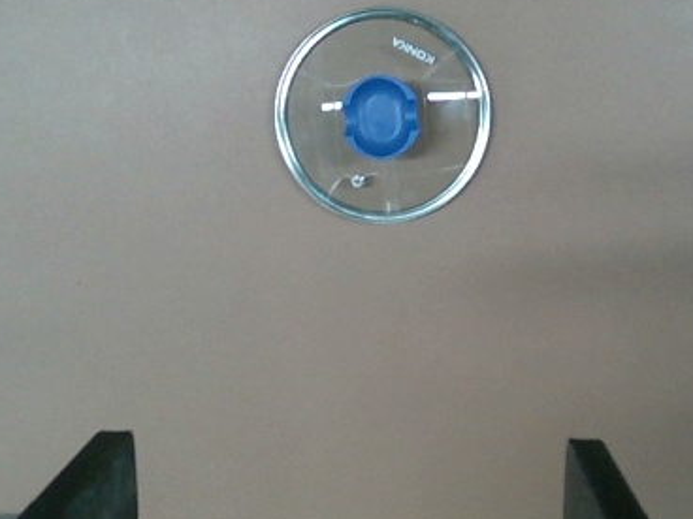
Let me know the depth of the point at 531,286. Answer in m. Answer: 0.604
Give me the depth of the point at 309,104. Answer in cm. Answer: 58.7
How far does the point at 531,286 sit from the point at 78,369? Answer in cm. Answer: 39.6
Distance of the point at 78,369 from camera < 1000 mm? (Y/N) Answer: Y.
